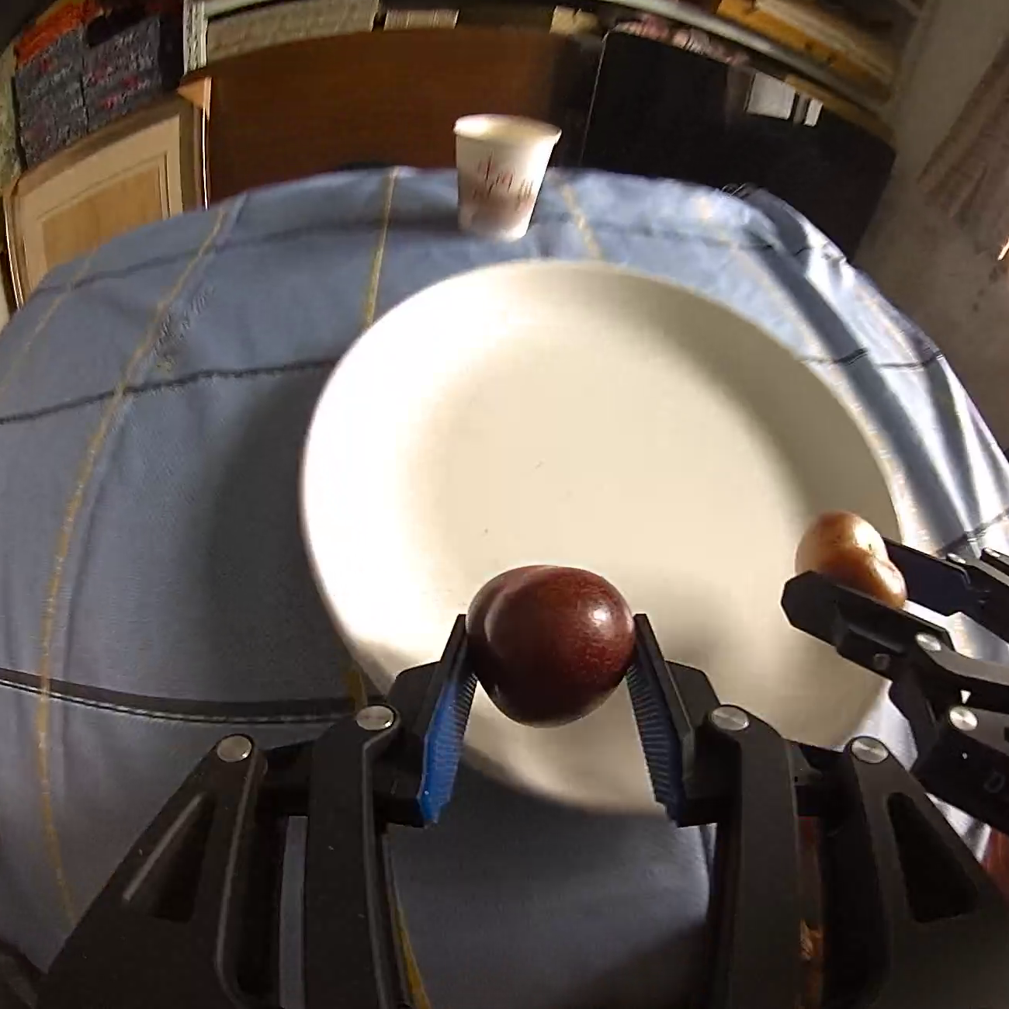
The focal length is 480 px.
Is the blue checked tablecloth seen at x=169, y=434 nearer the camera than the dark red plum, or is it the reverse? dark red plum
Would you mind estimating how wide the dark red plum is? (Unit: centimeters) 3.5
Which is nearest the camera out of the large white plate and the white paper cup? large white plate
If you stretched a string from the dark red plum seen at x=554, y=654 straight to the blue checked tablecloth, how long would it be? (Unit: centimeters) 21.4
